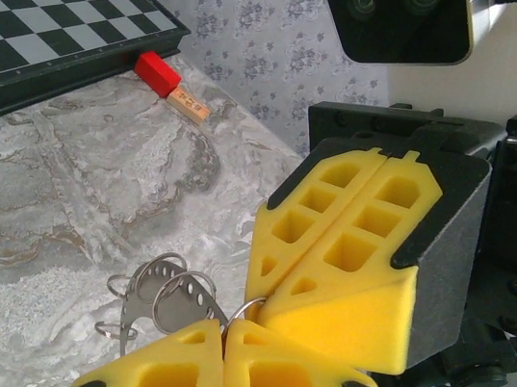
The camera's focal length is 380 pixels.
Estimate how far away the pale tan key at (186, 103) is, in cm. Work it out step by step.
True size ≈ 6.2 cm
Edges: (171, 92), (206, 118)
Apparent size = √((206 - 171)² + (118 - 92)²) = 44 px
Distance = focal length · true size / apparent size = 380 · 6.2 / 44 = 53.5 cm
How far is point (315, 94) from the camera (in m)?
0.664
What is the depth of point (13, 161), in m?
0.370
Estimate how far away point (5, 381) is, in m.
0.268
